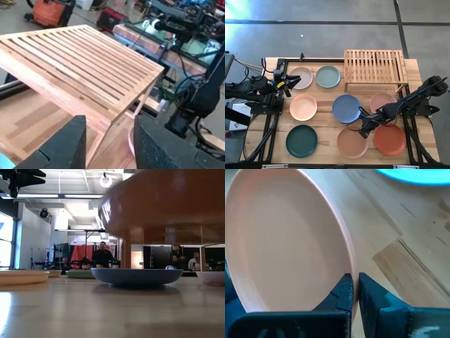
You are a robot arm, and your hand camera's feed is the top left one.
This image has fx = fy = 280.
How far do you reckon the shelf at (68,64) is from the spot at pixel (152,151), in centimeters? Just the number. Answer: 41.8
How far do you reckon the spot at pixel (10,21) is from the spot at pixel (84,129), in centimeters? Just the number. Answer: 377.7
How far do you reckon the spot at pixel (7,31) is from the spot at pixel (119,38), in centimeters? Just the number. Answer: 200.4
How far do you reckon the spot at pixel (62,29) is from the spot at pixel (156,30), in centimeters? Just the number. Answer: 119.3
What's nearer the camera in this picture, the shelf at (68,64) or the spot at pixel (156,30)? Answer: shelf at (68,64)
